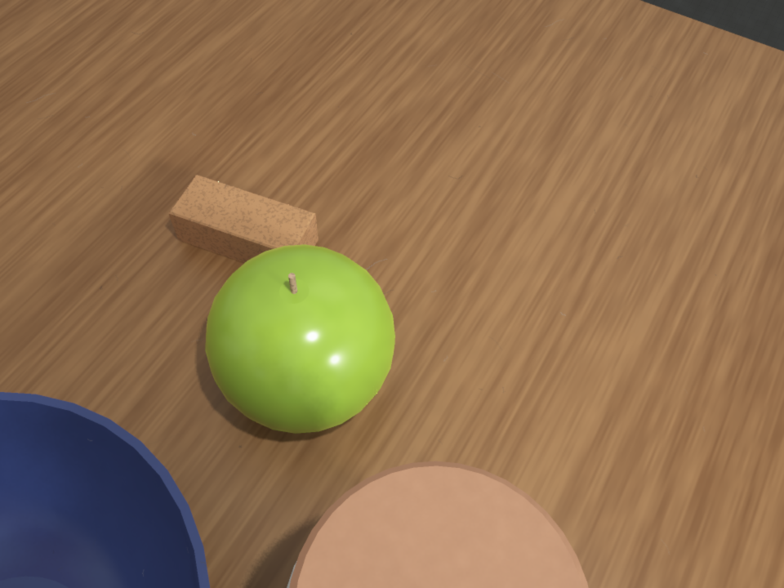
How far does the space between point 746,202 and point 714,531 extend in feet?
0.608

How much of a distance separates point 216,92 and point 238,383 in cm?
22.4

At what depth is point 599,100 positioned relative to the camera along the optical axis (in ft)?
1.426

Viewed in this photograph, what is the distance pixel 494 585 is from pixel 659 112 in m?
0.342

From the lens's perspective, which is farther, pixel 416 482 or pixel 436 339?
pixel 436 339

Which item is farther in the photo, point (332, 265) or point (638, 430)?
point (638, 430)

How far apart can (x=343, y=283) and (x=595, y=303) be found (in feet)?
0.467

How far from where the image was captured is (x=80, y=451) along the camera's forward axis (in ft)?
0.878

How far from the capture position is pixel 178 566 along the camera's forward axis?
252 millimetres

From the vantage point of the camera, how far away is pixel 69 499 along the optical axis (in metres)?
0.278

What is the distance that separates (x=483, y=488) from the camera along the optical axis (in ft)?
0.599

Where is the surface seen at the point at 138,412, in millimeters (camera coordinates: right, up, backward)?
(-111, -52, -319)

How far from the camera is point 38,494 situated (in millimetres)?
278

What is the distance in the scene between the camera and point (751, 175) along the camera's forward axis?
1.329 feet

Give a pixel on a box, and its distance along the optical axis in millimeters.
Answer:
[238,220], 349 millimeters

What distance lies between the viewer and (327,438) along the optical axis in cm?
31.5

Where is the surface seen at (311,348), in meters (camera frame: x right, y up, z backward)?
(-0.029, -0.020, -0.264)

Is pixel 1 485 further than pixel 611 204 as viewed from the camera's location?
No
